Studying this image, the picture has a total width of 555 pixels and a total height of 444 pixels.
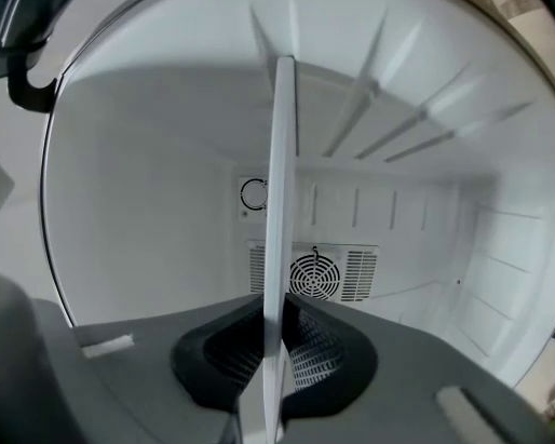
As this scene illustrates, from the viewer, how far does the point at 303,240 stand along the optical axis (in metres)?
0.231

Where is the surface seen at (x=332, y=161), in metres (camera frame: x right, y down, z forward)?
(0.072, -0.080, 0.202)

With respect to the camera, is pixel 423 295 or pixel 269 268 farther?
pixel 423 295

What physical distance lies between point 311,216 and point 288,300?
0.152m

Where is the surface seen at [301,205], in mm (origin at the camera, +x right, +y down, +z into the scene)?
(34, -23, 227)

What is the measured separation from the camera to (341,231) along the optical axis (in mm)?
224

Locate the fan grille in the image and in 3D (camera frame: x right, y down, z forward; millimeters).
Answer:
(313, 271), at (53, 74, 232)

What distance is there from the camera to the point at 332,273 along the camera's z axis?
0.755 ft

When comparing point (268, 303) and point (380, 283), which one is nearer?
point (268, 303)

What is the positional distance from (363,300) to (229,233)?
242 mm

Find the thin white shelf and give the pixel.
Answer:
(281, 217)

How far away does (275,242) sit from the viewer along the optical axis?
84mm

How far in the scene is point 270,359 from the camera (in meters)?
0.088

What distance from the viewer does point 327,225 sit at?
0.225m

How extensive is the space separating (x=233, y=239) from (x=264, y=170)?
0.118 metres

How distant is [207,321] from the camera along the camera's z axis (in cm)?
6.4

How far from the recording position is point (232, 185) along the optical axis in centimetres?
24.4

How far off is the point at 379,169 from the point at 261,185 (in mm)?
169
